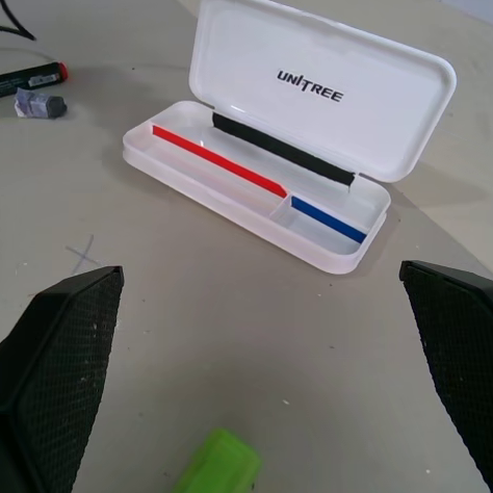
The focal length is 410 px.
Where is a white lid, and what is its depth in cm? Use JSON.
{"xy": [367, 118], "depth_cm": 27.7}
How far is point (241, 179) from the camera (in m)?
0.305
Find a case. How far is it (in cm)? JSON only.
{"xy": [349, 97], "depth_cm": 27.8}
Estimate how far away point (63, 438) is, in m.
0.067
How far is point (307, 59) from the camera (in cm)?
28.2
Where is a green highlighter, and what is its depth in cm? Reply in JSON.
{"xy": [225, 466], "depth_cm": 17.0}
